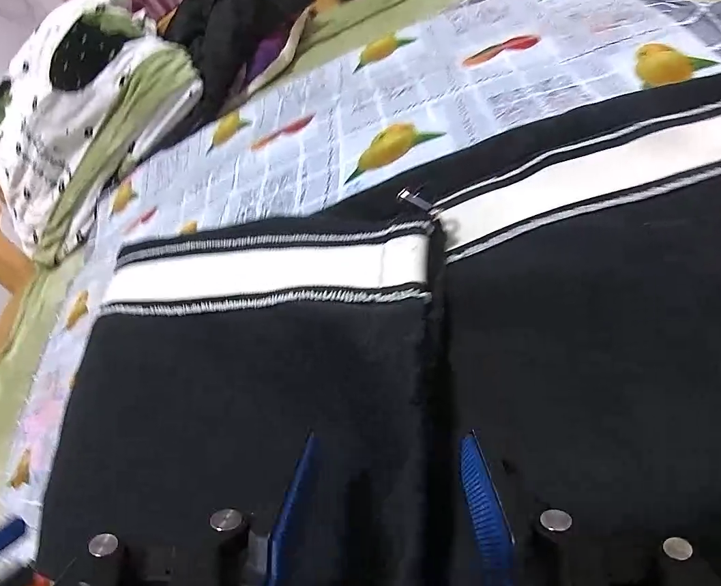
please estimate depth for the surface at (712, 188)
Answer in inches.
5.7 in.
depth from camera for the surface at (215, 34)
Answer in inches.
24.6 in.
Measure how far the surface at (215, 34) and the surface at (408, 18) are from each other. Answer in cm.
34.0 cm.
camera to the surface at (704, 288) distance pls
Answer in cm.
12.8 cm.
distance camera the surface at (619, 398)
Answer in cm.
12.8 cm.
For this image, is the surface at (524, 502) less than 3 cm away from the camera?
No.
